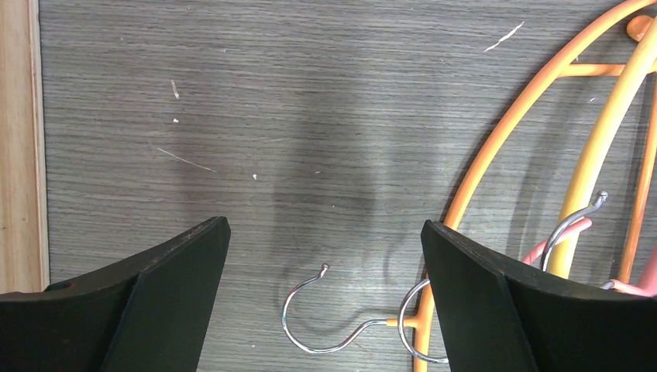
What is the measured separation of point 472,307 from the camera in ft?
0.319

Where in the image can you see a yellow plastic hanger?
(596, 147)

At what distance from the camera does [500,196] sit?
0.640ft

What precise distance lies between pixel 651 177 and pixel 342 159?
7.08 inches

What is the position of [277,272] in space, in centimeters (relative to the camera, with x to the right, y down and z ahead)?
(-3.1, 5.1, 20.4)

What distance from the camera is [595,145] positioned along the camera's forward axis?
16.3 cm

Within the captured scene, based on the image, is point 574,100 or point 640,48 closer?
point 640,48

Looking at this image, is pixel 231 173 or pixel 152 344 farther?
pixel 231 173

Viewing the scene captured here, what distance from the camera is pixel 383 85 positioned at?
18.8 cm

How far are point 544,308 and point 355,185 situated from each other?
136mm

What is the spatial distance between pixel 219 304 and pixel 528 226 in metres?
0.193

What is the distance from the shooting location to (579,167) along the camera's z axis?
16.7 centimetres

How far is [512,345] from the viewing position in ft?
0.250

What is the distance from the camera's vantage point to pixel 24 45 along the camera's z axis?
17.9 cm

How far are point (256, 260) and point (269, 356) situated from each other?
6.4 centimetres

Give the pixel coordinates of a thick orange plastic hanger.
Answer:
(496,147)

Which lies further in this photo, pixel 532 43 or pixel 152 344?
pixel 532 43

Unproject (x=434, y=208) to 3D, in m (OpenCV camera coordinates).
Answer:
(0.062, 0.012, 0.197)

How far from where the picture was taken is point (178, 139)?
0.637ft
